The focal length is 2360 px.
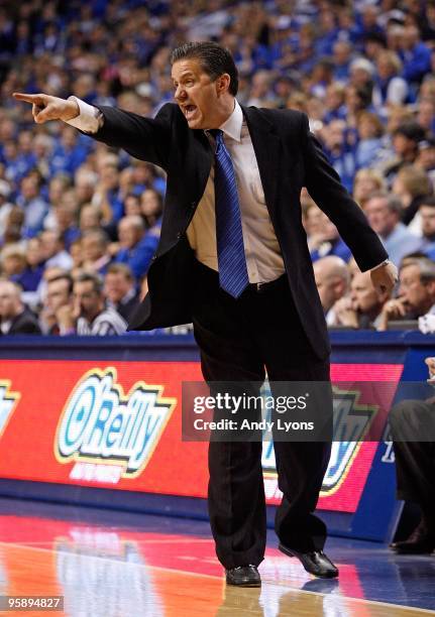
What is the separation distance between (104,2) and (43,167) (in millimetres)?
9816

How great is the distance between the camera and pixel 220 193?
9.22 m

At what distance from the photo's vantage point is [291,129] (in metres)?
9.37

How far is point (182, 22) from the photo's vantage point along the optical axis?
122 feet

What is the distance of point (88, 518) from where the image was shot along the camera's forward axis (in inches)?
556

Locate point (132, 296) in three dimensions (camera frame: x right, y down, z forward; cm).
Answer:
(-67, -9, 1869)

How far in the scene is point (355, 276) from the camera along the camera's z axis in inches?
584

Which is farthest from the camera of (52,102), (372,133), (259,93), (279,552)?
(259,93)

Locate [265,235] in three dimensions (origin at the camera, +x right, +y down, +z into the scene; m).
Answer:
(0.19, -0.29, 9.32)

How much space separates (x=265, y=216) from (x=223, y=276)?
13.2 inches

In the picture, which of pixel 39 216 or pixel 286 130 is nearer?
pixel 286 130

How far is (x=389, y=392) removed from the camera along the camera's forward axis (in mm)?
12187

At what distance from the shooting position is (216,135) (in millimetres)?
9266

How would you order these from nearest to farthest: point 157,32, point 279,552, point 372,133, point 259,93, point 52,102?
point 52,102 → point 279,552 → point 372,133 → point 259,93 → point 157,32

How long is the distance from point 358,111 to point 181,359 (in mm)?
8833

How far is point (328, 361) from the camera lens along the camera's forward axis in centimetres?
952

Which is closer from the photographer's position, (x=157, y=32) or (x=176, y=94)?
(x=176, y=94)

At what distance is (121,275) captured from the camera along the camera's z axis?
731 inches

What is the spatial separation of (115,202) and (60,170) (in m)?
6.49

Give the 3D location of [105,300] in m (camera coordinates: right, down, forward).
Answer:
(-0.90, -0.06, 18.91)

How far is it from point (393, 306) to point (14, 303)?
6.54 m

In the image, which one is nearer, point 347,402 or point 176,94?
point 176,94

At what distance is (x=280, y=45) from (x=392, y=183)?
11.7 metres
